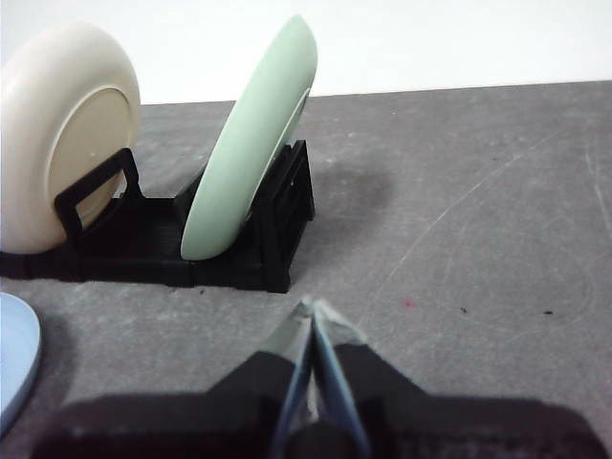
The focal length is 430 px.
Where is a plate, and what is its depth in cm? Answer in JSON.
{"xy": [262, 120], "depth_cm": 24.3}
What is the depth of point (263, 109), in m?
0.242
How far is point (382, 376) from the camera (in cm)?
8.6
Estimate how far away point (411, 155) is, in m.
0.509
